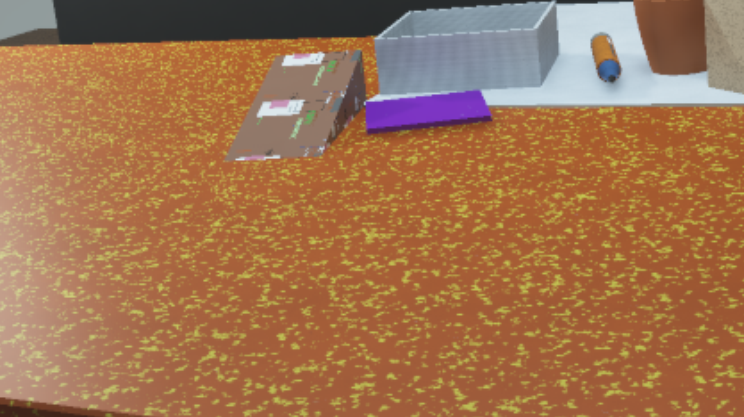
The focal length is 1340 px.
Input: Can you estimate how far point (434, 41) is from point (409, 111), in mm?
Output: ~83mm
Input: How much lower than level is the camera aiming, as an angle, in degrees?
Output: ~17°
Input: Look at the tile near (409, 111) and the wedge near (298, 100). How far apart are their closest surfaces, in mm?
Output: ~5mm
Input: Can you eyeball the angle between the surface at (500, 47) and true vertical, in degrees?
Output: ~0°
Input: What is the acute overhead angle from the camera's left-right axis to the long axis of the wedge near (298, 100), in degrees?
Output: ~78°
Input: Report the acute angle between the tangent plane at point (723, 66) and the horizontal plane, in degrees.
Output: ~90°
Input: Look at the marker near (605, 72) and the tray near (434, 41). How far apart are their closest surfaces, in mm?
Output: ~27mm
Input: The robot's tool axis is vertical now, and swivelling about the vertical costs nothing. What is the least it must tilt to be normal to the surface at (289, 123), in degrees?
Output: ~15°
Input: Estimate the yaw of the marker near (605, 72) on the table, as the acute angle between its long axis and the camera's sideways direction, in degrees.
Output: ~84°
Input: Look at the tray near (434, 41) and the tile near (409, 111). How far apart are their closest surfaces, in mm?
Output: ~16mm
